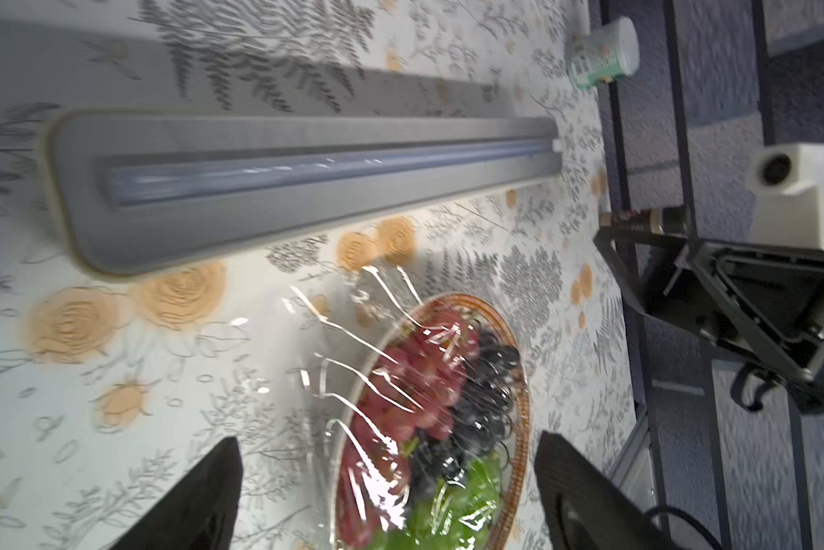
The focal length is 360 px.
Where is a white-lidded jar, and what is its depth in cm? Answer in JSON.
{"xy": [604, 51], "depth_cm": 46.4}
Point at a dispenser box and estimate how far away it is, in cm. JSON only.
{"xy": [303, 180], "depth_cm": 15.4}
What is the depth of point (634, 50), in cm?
47.3
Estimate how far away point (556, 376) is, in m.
0.428
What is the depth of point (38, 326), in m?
0.141
